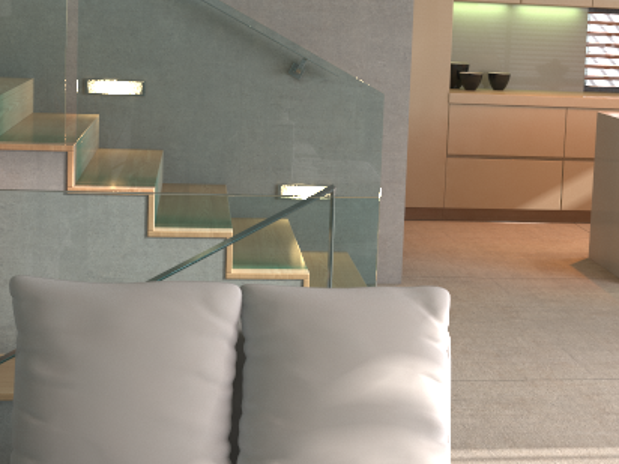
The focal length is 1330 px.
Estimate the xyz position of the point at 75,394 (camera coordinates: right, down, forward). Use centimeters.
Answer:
(-48, 33, 283)

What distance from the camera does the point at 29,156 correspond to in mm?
5476

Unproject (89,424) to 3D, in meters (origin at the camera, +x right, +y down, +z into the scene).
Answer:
(-0.45, 0.39, 2.82)

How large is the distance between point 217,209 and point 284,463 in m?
0.87

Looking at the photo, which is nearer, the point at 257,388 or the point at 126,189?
the point at 257,388

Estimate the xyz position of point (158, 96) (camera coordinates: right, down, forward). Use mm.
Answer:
(-620, -562, 5562)

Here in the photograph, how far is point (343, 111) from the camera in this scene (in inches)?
222

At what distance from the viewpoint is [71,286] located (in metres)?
2.90

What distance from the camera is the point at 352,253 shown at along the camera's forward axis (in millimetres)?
3568

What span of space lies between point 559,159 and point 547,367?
388 cm

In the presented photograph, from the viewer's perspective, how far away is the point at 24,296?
2.89 metres

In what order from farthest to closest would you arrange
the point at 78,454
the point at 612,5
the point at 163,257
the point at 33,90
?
the point at 612,5 → the point at 33,90 → the point at 163,257 → the point at 78,454

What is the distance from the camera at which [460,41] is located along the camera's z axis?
9.62 meters

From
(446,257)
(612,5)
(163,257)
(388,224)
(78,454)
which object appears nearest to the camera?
(78,454)

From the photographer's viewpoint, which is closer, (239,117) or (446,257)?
(239,117)

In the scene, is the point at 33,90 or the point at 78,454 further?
the point at 33,90

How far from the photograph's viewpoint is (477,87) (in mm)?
9369

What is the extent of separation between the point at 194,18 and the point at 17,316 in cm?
284

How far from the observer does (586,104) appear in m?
9.14

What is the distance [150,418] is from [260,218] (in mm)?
837

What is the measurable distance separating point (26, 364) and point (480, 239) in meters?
5.95

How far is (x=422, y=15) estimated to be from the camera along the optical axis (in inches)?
352

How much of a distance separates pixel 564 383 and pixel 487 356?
0.47m
